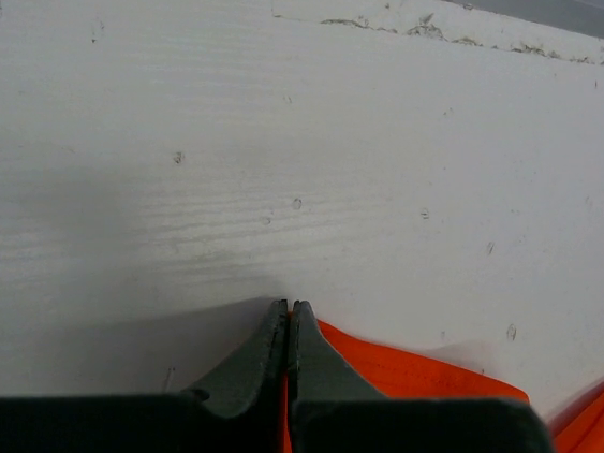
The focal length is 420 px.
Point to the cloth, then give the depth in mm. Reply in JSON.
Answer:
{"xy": [416, 373], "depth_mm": 172}

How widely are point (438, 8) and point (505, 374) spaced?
0.580 feet

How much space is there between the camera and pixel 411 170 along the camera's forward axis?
0.583 feet

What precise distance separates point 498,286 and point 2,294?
0.649 ft

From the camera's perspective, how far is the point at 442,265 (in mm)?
185

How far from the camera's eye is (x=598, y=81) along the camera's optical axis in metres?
0.238

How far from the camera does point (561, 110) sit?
0.223 metres

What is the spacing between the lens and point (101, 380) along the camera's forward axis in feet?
0.414

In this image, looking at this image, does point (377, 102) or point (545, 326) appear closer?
point (377, 102)

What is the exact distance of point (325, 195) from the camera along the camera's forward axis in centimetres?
16.0

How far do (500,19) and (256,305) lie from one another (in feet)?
0.594

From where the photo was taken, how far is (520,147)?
20.8 centimetres

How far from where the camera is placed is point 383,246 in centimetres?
17.1

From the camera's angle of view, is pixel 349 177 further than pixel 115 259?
Yes

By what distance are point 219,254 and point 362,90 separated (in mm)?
86

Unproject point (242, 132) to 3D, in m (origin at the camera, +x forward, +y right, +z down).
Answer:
(0.146, -0.020, -0.032)

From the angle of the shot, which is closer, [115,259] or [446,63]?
[115,259]

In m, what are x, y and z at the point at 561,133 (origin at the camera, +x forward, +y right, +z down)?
(0.223, 0.142, -0.051)
